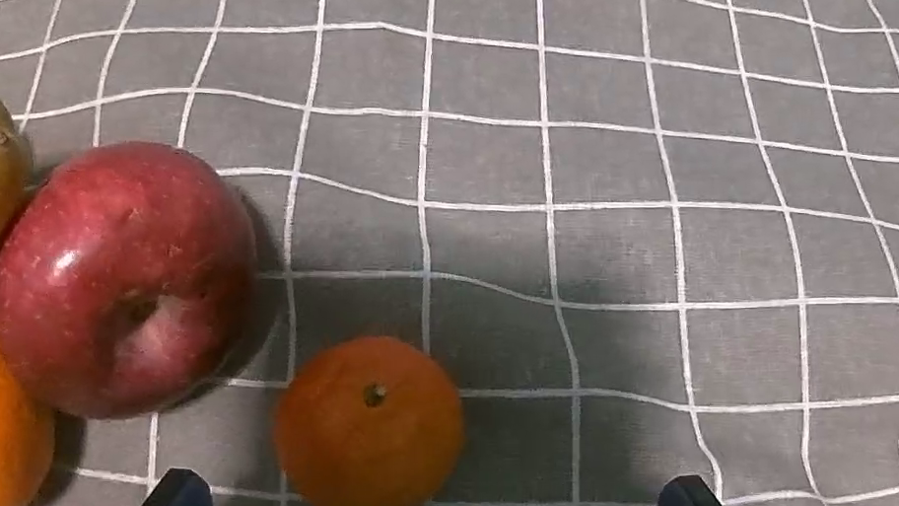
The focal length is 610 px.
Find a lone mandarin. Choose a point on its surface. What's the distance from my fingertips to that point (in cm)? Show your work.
Where the fingertips would meet: at (436, 486), depth ≈ 12.9 cm
Lone mandarin: at (370, 431), depth ≈ 12.8 cm
Forward = object depth - fingertip depth = 12.8 - 12.9 = -0.1 cm
Right of the fingertips ≈ -1.4 cm
Down from the fingertips ≈ -1.2 cm
Distance = sqrt(forward^2 + right^2 + down^2) = sqrt((-0.1)^2 + (-1.4)^2 + (-1.2)^2) = 1.8 cm
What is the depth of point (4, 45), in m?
0.20
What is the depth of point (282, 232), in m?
0.17
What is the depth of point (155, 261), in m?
0.12
